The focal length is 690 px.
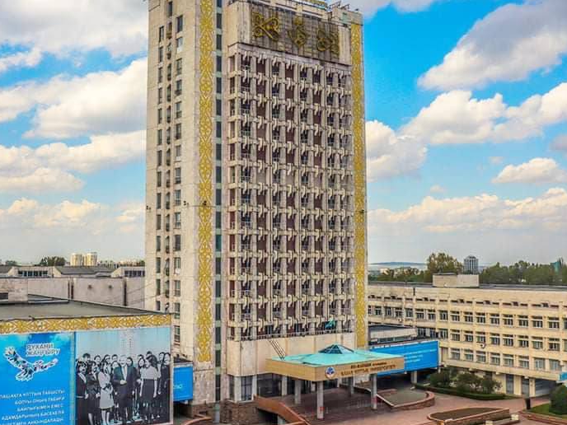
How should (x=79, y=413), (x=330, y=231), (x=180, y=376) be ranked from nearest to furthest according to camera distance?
1. (x=79, y=413)
2. (x=180, y=376)
3. (x=330, y=231)

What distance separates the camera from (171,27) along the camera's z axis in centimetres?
7349

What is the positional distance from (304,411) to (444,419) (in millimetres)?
14038

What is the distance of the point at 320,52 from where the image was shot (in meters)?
78.1

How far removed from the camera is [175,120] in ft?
236

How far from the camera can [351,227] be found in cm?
8019

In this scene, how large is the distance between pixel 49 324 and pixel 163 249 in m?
27.4

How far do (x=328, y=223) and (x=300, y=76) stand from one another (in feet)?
55.3

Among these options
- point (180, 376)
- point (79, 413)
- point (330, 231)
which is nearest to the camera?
point (79, 413)

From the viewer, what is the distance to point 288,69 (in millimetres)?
75823

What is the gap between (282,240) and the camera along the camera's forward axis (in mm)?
73776

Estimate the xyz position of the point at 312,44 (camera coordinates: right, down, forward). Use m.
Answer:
(3.30, -19.02, 77.68)

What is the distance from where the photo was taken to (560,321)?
8140 centimetres

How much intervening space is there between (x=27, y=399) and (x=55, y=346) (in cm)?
384

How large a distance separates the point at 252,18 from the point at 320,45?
9700mm

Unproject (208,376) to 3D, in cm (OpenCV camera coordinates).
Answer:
(-746, 1639, 6855)

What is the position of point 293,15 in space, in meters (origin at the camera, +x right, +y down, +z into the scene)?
(1.14, -22.07, 76.38)

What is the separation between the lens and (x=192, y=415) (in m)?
67.0

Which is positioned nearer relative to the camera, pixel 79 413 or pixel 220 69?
pixel 79 413

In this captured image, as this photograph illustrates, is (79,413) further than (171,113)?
No

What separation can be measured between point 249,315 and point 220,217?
10.6 meters

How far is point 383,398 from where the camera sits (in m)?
75.7

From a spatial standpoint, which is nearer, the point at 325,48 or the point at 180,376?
the point at 180,376
